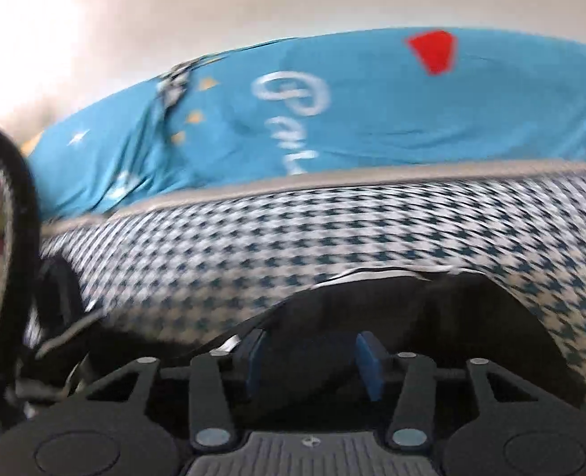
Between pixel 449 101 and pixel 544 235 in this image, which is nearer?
pixel 544 235

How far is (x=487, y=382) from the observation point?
6.7 centimetres

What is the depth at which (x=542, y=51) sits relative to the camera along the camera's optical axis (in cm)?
26.9

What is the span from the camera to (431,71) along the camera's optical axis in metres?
0.318

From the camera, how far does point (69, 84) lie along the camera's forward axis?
0.446 meters

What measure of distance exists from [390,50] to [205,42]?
10.17 inches

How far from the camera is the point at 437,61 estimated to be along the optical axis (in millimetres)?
313

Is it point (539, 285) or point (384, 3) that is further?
point (384, 3)

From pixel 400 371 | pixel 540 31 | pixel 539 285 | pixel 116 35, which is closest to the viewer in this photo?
pixel 400 371

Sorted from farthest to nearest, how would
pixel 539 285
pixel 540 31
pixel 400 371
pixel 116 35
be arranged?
pixel 116 35, pixel 540 31, pixel 539 285, pixel 400 371

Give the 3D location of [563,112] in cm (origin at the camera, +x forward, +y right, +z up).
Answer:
(28.5, 32.5, 16.1)

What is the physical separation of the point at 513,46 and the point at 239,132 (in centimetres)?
35.3

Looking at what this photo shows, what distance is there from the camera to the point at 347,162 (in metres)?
0.381

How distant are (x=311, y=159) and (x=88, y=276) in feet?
0.916

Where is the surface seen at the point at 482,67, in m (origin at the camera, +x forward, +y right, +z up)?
(0.300, 0.211, 0.200)

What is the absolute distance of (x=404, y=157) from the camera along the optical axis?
0.362 m

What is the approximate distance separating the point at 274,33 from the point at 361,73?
0.150 metres

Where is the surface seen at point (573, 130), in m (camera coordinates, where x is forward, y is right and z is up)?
(0.288, 0.342, 0.141)

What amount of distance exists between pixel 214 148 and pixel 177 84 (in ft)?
0.340

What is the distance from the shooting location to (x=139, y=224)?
336 millimetres

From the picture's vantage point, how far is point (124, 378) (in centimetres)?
7.4

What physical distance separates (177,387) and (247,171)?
0.359 meters

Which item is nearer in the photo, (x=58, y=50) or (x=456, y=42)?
(x=456, y=42)
